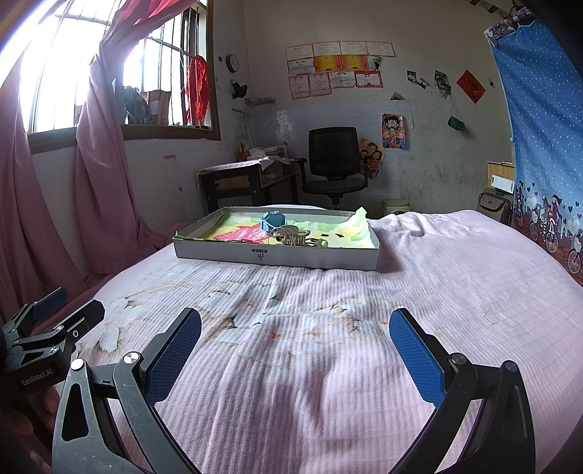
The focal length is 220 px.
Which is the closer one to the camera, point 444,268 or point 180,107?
point 444,268

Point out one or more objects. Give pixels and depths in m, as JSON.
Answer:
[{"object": "shallow white box", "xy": [277, 257], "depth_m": 0.335}, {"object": "blue watch", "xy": [274, 220], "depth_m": 0.472}, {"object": "black office chair", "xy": [333, 160], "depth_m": 1.879}]

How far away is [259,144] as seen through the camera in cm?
215.5

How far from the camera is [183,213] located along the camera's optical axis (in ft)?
3.58

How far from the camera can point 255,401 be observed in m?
0.12

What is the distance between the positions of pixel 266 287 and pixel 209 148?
136.4cm

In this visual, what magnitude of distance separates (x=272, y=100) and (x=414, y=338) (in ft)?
8.08

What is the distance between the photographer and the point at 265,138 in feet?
6.98

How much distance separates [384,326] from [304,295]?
10.5cm

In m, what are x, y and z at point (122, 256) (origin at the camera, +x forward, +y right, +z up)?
(0.593, -0.575, -0.035)

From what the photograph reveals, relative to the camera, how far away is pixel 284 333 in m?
0.20

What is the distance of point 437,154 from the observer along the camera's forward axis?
184.9cm

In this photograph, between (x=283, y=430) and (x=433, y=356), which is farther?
(x=283, y=430)

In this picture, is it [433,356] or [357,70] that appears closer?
[433,356]

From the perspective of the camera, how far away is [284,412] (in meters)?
0.12

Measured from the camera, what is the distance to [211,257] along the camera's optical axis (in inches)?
13.87

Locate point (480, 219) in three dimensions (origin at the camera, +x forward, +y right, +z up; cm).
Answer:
(50.1, 57.1, 8.0)

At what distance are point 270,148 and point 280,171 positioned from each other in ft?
1.19
